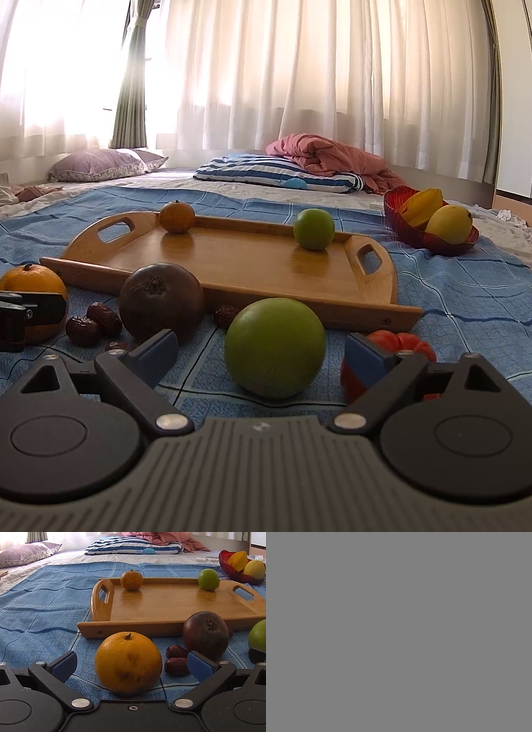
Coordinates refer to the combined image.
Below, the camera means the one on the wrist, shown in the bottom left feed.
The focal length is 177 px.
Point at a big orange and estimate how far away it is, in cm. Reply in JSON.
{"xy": [128, 663], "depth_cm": 14.3}
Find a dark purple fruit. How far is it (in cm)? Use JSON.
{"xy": [206, 634], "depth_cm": 19.8}
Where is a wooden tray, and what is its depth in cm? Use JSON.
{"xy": [172, 608], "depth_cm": 34.0}
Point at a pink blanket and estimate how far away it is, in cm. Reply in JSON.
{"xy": [158, 534], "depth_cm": 118.9}
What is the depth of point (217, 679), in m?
0.076
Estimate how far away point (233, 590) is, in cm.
41.8
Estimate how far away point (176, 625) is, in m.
0.249
